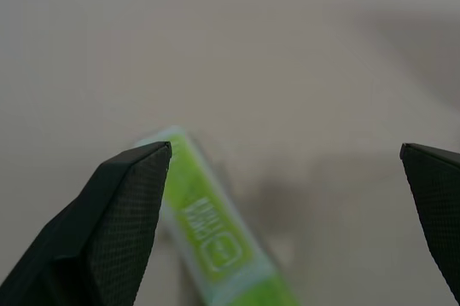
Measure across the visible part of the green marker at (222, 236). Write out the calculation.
Actual size ≈ 2.6 cm
Opposite edges: (183, 260), (245, 223)
Size in pixels = sqrt((245 - 183)^2 + (260 - 223)^2) = 72 px
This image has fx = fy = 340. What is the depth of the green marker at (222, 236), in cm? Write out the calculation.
Depth = focal length * actual size / size in pixels = 340 * 2.6 / 72 = 12.3 cm
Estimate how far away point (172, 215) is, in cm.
13.3
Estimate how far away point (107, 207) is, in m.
0.064
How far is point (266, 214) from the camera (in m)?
0.136
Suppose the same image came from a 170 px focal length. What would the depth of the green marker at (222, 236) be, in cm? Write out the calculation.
Depth = focal length * actual size / size in pixels = 170 * 2.6 / 72 = 6.1 cm
